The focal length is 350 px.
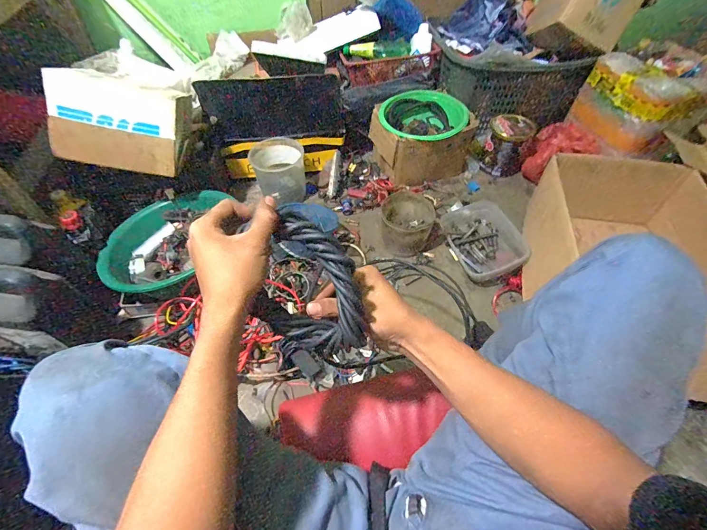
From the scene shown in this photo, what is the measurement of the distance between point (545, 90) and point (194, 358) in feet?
3.976

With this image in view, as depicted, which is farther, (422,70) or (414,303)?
(422,70)

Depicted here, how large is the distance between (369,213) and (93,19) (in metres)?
0.962

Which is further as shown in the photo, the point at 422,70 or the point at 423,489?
the point at 422,70

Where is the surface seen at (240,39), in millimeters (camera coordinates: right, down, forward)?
(-360, -719, 1099)

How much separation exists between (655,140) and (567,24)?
1.337 feet

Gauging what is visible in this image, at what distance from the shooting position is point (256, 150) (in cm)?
108.8

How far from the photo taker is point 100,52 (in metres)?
1.013

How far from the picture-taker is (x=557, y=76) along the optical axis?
1.019m

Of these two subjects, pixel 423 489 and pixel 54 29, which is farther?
pixel 54 29

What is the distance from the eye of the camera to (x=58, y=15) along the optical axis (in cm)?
89.6

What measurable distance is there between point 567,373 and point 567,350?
0.026 m

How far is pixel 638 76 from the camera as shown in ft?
2.981

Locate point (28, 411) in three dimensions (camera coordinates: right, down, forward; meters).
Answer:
(-0.267, 0.120, 0.284)

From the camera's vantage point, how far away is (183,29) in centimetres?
109.4

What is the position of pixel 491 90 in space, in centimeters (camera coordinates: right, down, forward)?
(43.1, -54.7, 108.3)

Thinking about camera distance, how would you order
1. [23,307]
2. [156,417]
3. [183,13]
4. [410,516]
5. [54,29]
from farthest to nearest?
[183,13], [54,29], [23,307], [410,516], [156,417]

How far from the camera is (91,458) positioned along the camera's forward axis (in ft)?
0.912

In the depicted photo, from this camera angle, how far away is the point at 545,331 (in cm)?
43.8

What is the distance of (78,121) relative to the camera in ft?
2.516

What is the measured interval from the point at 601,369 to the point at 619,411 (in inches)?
1.75

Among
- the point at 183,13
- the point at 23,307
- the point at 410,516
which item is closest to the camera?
the point at 410,516

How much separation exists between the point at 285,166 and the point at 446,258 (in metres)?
0.570
